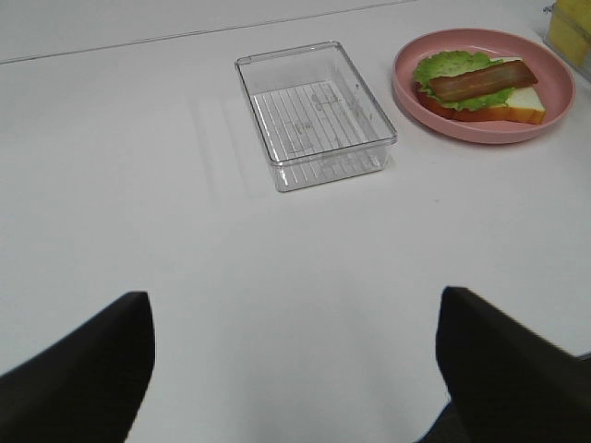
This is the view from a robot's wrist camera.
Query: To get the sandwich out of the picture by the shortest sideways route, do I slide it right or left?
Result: right
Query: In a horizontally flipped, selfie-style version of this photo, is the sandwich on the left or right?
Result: left
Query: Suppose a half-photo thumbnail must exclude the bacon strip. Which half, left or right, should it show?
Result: left
